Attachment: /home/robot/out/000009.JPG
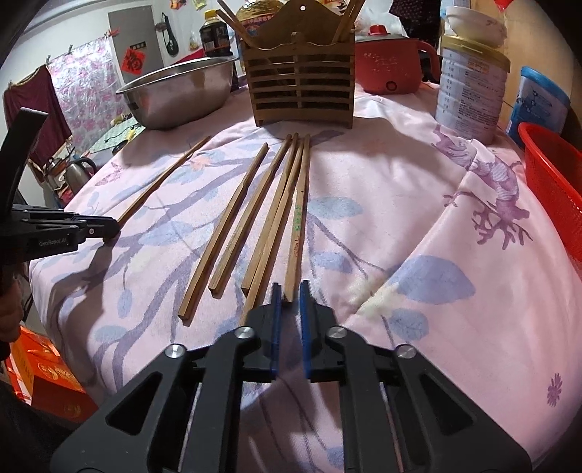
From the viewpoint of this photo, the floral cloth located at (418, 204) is 0.169 m away.
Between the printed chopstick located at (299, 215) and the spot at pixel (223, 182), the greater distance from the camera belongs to the spot at pixel (223, 182).
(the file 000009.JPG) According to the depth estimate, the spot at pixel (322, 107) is 0.261 m from the camera.
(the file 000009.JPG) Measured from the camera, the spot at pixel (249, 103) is 0.393 m away.
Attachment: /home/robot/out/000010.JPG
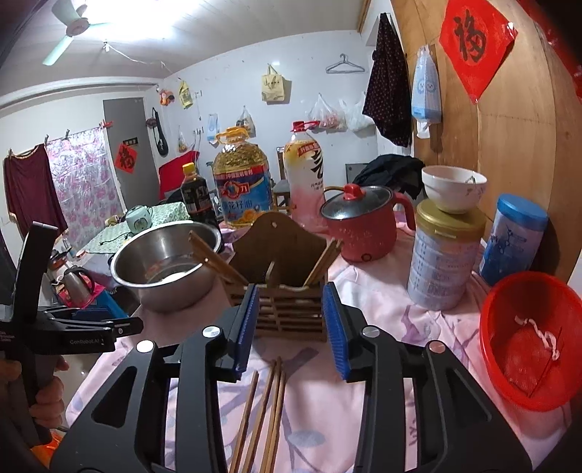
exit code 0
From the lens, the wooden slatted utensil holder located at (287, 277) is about 0.335 m away.
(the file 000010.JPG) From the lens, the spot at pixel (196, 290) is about 0.417 m away.
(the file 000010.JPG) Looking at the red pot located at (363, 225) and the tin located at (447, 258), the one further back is the red pot.
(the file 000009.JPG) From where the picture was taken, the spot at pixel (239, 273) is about 0.142 m away.
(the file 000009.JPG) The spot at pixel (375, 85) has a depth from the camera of 0.372 m.
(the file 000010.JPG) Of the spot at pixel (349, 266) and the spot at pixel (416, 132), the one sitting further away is the spot at pixel (416, 132).
